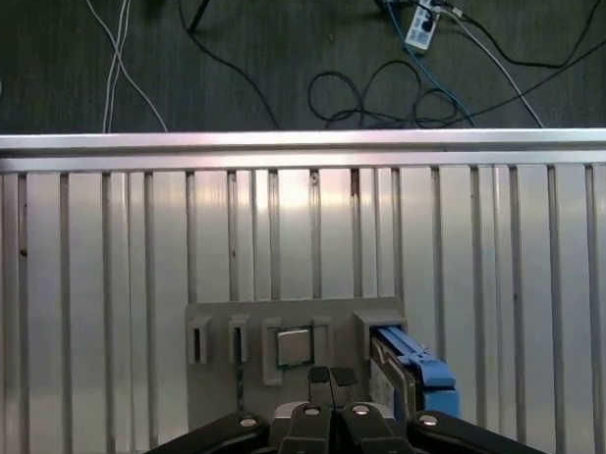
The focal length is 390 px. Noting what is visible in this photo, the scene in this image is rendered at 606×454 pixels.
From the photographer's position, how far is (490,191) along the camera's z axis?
0.39 meters

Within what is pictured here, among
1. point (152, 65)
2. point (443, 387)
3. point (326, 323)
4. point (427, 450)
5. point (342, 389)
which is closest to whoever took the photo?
point (427, 450)

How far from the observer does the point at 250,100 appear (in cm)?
122.0

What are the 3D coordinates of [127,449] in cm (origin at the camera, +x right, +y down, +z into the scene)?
(-16.7, 21.2, 36.2)

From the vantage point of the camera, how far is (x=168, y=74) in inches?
47.90

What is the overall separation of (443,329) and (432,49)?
113.8cm

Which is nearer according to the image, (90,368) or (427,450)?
(427,450)

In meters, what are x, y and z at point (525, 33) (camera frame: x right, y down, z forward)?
(0.732, -0.635, 1.275)

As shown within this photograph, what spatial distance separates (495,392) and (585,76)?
134.4cm

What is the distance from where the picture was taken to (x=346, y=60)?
48.77 inches

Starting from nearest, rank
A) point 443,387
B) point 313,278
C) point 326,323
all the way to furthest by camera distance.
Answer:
point 443,387 → point 326,323 → point 313,278

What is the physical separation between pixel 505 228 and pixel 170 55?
3.830 ft

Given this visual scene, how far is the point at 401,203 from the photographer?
383mm

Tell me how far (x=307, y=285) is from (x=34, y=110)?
125.4 cm

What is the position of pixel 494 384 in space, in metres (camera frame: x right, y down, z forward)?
(0.189, 0.156, 0.378)

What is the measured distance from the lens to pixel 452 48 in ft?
4.13

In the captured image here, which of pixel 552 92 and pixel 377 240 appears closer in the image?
pixel 377 240

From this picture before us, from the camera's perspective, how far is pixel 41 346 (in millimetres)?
364

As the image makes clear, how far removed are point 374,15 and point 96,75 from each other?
896 mm

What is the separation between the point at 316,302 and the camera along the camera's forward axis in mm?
367

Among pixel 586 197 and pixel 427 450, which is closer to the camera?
pixel 427 450

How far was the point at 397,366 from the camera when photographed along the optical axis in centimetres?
25.5

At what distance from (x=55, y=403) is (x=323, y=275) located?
28.2 centimetres
